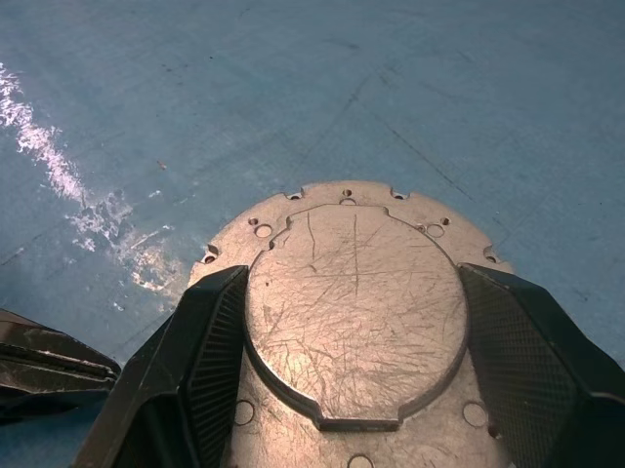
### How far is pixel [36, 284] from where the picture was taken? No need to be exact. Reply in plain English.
Depth: 15 cm.

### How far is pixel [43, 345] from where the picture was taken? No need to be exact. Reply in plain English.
Depth: 10 cm.

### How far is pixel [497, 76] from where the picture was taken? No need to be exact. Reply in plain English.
Depth: 24 cm.

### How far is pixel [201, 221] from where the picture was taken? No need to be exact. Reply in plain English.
Depth: 17 cm.

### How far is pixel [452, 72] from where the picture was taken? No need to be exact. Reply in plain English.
Depth: 24 cm.

